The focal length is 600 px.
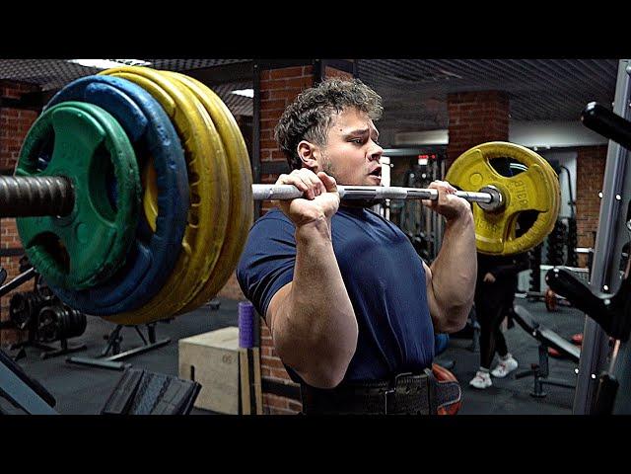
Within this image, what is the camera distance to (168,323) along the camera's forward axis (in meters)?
5.81

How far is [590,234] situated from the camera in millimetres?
8227

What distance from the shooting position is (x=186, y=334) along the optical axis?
541 cm

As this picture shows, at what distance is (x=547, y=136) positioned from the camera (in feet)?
26.1

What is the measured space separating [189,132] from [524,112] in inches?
282

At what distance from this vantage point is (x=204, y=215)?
2.32 ft

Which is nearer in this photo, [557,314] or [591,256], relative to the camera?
[591,256]

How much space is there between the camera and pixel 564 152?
822cm

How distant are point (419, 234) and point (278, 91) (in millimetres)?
2526

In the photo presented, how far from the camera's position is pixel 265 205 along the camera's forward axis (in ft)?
9.93

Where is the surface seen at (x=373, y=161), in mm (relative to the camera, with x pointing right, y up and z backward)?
(123, 160, -1269)

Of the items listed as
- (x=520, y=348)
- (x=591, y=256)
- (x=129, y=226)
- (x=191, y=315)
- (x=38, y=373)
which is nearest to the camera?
(x=129, y=226)

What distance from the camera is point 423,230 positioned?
18.2 ft

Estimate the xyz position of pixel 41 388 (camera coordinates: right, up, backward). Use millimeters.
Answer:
(-1130, -625, -2465)

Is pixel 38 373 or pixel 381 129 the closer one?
pixel 38 373

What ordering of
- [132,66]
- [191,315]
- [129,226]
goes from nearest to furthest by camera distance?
[129,226]
[132,66]
[191,315]

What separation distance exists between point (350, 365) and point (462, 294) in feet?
1.35

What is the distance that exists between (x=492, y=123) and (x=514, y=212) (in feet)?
13.4

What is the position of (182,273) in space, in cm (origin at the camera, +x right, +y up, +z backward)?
(-16, -4, -72)

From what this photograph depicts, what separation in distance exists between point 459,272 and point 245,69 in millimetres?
2041

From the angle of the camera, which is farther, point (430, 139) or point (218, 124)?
point (430, 139)

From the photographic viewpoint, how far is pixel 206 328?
574 cm

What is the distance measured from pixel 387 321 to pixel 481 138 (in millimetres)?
4763
